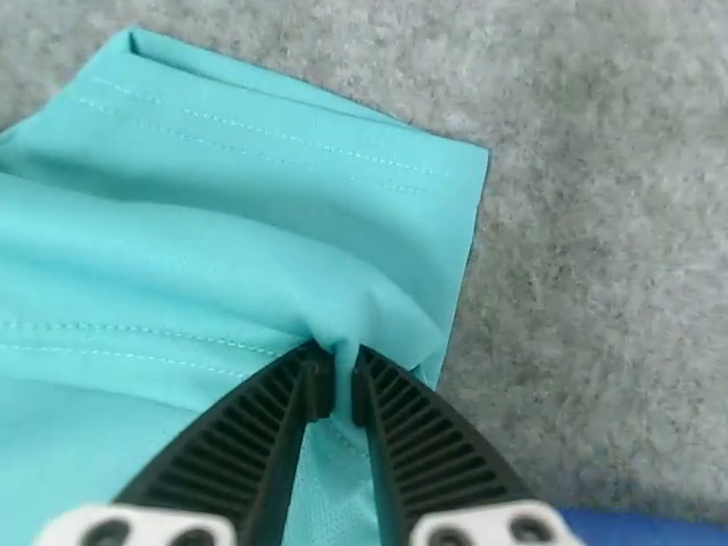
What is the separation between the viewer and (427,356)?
151 mm

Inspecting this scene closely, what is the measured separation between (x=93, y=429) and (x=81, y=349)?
0.83 inches

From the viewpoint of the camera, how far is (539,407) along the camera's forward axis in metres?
0.168

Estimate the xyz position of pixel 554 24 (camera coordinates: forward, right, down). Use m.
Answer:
(0.165, 0.058, -0.080)

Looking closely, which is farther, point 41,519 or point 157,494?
point 41,519

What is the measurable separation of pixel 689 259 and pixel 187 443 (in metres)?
0.171

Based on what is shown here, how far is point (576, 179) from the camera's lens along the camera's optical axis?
0.169 metres

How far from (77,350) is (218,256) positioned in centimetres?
4.4

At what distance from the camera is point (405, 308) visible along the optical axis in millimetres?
142

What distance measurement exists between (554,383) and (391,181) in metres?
0.086

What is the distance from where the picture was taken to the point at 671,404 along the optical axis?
0.586ft

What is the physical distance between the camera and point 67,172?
0.134 m

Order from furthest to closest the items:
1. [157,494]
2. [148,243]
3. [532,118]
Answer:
[532,118] → [148,243] → [157,494]

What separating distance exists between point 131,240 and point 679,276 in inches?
6.83

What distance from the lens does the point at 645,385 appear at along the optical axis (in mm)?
176

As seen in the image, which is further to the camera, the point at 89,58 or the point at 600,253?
the point at 600,253

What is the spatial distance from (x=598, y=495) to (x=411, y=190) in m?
0.121

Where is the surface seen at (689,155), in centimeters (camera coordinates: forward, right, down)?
(17.7, 10.9, -4.1)

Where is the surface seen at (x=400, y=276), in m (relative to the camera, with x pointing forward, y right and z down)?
(0.148, 0.008, 0.001)

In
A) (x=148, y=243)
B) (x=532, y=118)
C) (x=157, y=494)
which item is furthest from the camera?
(x=532, y=118)

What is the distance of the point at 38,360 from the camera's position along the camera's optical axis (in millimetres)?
130

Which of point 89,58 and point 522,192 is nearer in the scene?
point 89,58

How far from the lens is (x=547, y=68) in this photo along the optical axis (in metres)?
0.165
